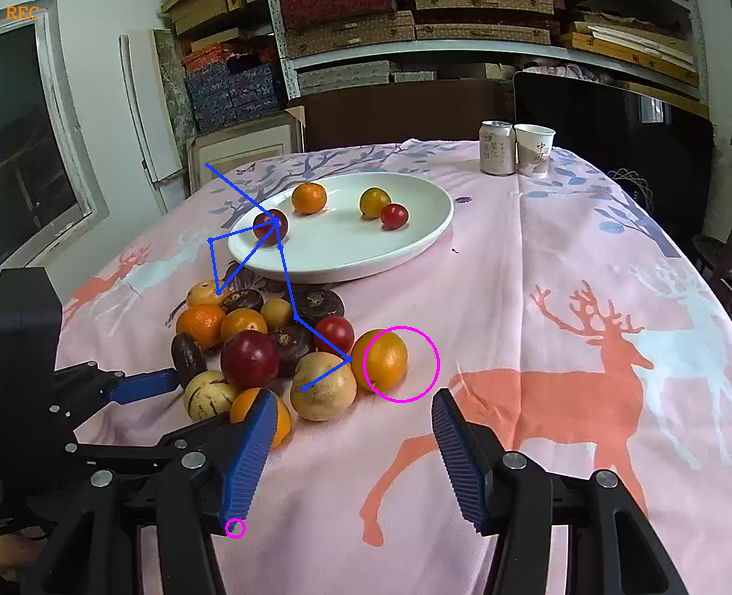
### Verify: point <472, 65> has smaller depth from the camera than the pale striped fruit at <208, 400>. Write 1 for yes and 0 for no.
0

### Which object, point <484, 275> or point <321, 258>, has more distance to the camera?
point <321, 258>

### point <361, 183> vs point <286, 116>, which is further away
point <286, 116>

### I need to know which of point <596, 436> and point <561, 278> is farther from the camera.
point <561, 278>

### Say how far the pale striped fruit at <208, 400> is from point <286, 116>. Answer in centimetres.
approximately 137.8 centimeters

